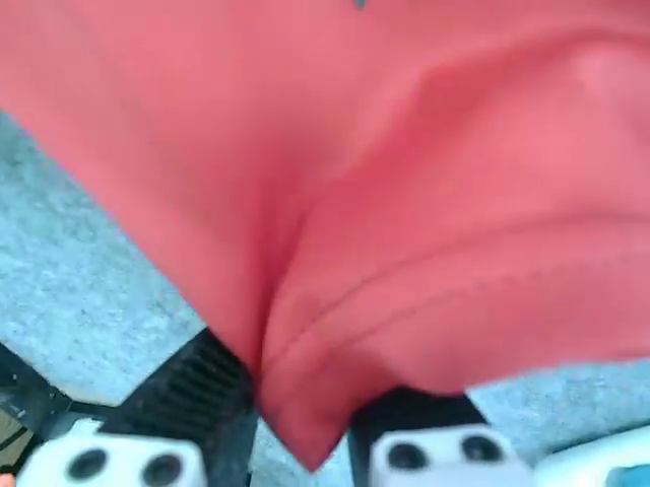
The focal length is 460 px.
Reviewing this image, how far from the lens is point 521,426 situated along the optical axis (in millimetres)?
190

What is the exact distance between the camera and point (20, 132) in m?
0.134

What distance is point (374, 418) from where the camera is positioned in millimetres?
87

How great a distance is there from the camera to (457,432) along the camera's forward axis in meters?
0.079

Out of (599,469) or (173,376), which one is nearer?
(173,376)

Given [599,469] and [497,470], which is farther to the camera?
[599,469]

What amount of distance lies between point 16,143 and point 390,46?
11.1cm

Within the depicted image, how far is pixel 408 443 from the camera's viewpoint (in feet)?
0.252

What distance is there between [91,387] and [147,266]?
91 millimetres

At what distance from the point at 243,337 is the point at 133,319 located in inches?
3.47

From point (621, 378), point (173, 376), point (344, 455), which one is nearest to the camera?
point (173, 376)

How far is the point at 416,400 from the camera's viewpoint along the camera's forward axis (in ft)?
0.295

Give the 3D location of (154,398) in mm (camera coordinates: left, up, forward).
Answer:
(31, -30, 88)

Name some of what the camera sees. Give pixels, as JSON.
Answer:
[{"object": "red shirt", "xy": [387, 203]}]

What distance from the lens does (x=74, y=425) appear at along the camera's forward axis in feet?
0.749

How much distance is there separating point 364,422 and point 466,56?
8.1 centimetres

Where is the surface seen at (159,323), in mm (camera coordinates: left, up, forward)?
(62, -33, 180)

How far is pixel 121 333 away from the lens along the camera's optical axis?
7.35 inches
